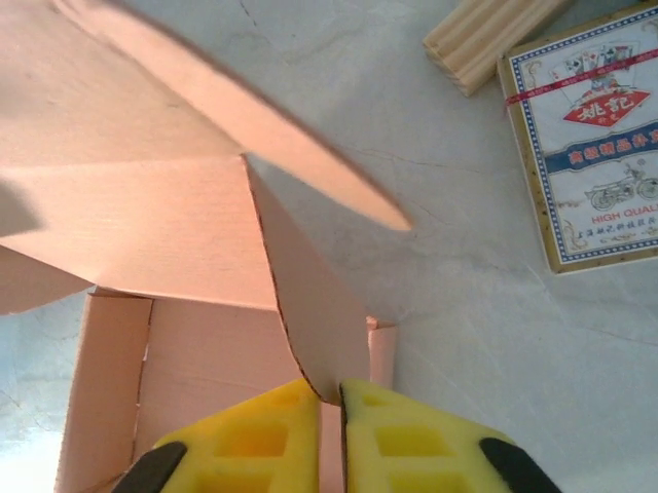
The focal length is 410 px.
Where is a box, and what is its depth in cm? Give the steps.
Pixel: (586, 125)
Opposite edges: (576, 28), (635, 259)
Size in pixels = √((635 - 576)² + (259 - 28)²) = 238 px
Real size ≈ 8.6 cm
Depth = focal length × real size / size in pixels = 410 × 8.6 / 238 = 14.8 cm
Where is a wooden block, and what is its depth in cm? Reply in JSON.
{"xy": [467, 45], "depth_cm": 16.4}
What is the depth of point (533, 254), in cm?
16.9
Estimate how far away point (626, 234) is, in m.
0.142
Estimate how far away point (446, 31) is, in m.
0.167
